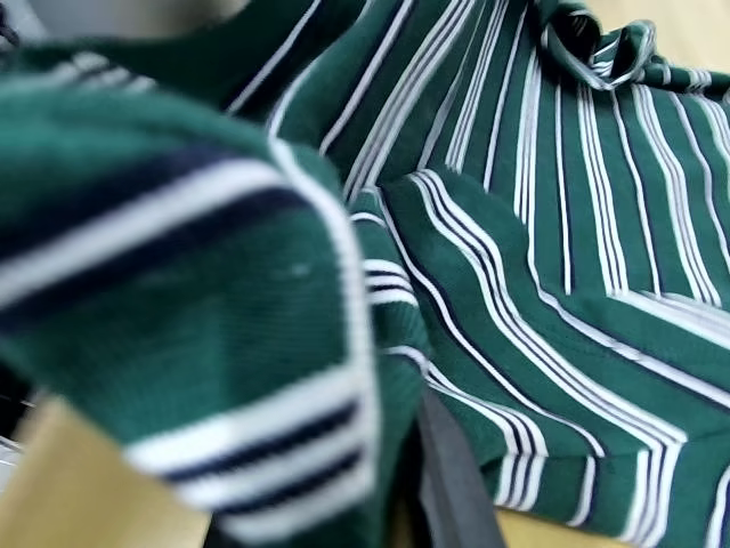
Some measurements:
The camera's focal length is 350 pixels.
viewer distance to pixel (235,405): 61 mm.
pixel (157,327) observed depth: 61 mm.
depth to pixel (626,225): 160 mm.
pixel (594,263) observed depth: 146 mm.
farther from camera (pixel (334,419) vs pixel (509,280)): Pixel (509,280).
